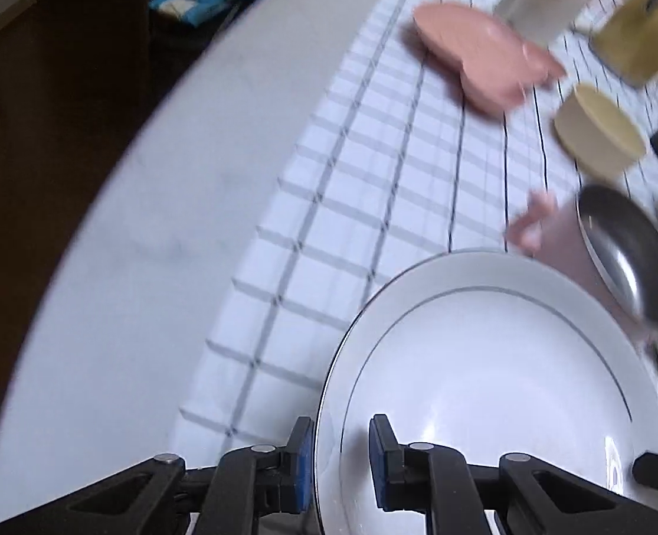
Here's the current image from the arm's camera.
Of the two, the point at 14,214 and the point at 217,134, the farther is the point at 14,214.
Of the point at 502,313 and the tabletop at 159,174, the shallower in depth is the point at 502,313.
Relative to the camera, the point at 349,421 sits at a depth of fifteen centimetres.
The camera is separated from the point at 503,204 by thirty-four centimetres.
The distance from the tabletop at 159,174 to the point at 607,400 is twenty-nine centimetres.
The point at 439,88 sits forty-one centimetres from the camera.
